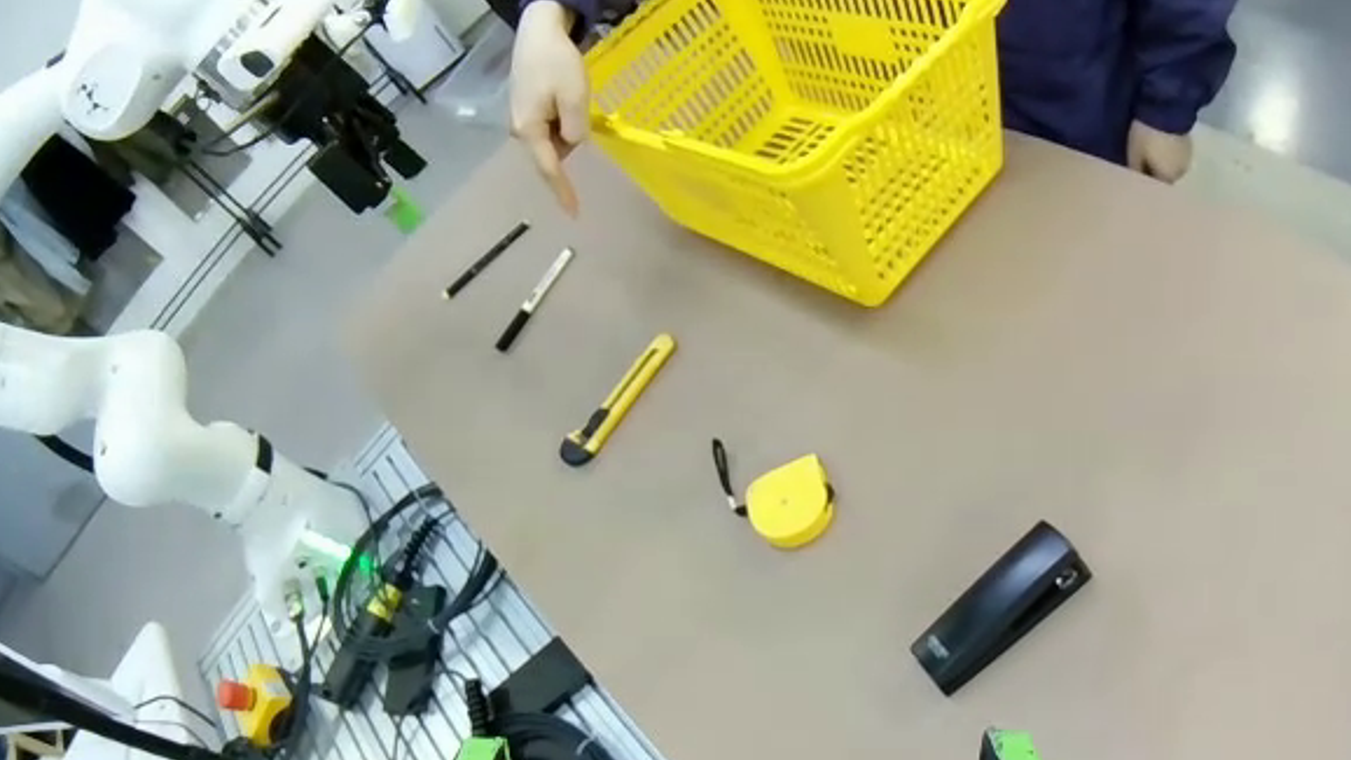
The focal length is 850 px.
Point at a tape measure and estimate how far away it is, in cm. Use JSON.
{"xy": [788, 503], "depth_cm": 59.3}
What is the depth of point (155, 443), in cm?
74.6
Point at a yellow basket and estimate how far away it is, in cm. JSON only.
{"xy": [798, 104], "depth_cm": 83.1}
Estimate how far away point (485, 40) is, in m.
3.447
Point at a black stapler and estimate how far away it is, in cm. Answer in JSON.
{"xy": [1043, 571], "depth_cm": 46.4}
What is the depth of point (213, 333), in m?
3.439
